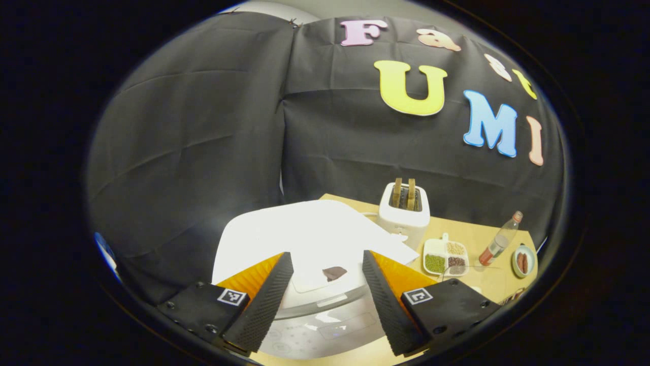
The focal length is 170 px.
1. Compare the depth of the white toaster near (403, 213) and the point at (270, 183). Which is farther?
point at (270, 183)
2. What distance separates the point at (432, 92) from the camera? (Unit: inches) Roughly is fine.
20
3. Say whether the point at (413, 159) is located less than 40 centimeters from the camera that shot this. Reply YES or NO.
NO
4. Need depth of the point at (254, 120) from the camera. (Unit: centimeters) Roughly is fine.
73
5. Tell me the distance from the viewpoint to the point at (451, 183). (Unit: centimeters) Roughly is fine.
62
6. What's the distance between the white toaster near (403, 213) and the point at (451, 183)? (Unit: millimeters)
494
